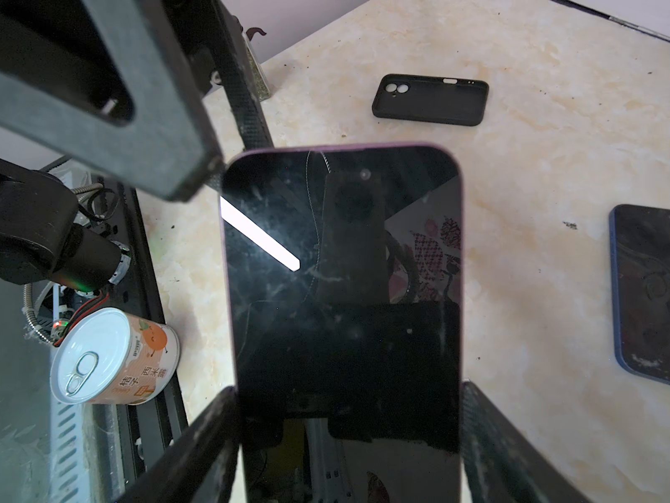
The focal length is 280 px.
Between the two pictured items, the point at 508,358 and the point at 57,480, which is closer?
the point at 508,358

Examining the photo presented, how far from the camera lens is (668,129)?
28.4 centimetres

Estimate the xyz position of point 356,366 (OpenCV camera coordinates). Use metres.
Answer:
(0.007, 0.031, 0.084)

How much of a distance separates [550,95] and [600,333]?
0.914 feet

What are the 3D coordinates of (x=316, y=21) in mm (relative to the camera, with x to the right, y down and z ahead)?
(-38, -453, 576)

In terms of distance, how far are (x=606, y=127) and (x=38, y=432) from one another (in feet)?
2.228

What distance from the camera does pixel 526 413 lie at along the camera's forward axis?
0.218 metres

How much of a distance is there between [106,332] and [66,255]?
0.346ft

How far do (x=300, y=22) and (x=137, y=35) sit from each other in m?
0.653

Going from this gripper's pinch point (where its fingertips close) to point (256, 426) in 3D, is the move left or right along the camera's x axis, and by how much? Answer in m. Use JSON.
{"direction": "left", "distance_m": 0.027}

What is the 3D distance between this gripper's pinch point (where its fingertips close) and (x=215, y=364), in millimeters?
244

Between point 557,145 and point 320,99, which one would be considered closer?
point 557,145

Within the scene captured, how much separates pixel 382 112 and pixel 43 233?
38.8 centimetres

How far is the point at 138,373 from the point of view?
0.266 m

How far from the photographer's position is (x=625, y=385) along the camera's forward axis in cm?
21.0

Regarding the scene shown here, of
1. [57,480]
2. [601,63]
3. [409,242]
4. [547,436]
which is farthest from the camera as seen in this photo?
[601,63]

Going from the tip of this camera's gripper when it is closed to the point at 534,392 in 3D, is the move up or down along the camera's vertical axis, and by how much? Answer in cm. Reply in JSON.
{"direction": "down", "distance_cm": 5.9}

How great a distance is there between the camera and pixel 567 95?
33.2cm

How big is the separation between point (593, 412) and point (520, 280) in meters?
0.104

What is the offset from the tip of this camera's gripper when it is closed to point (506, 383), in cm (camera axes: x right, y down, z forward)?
(13.8, 5.5, 13.2)

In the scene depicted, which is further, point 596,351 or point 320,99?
point 320,99

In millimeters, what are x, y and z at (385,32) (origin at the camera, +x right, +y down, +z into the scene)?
(89, -361, 476)

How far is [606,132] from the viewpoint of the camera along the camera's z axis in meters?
0.299

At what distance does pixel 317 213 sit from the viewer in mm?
80

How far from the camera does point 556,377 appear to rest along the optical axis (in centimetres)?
22.2

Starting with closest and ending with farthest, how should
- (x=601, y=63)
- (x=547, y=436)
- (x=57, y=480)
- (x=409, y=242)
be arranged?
(x=409, y=242)
(x=547, y=436)
(x=57, y=480)
(x=601, y=63)

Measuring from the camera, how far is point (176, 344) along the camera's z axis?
0.310 metres
